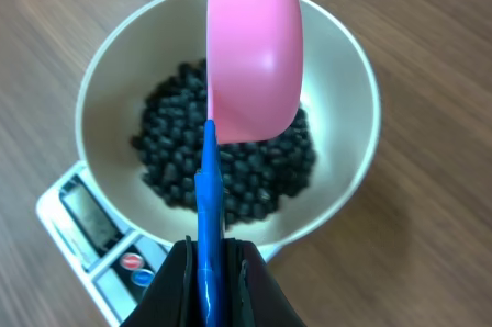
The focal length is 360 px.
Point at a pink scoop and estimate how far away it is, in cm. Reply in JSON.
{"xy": [254, 13], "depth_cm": 12.5}
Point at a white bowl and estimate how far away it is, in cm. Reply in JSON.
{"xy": [156, 41], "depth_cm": 24.7}
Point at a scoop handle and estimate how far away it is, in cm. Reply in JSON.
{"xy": [207, 179], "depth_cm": 9.0}
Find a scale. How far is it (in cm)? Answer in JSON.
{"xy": [114, 257], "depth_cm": 25.5}
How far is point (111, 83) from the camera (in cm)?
23.0
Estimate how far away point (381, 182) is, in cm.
27.2
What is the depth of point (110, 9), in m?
0.369
